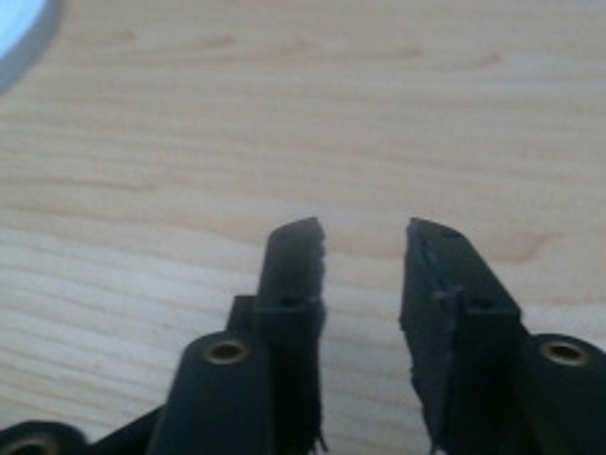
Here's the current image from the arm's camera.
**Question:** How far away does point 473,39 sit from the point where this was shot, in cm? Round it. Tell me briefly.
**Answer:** It's 24 centimeters away.

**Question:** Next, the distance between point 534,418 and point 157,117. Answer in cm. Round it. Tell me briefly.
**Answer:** Just about 19 centimeters.

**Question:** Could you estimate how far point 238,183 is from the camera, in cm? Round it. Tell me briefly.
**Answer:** Roughly 19 centimeters.

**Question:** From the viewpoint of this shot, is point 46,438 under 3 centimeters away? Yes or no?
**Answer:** No.

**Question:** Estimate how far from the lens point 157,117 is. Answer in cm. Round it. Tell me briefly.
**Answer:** I'd estimate 22 centimeters.

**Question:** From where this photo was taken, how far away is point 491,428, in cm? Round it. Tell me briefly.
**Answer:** Depth: 8 centimeters.

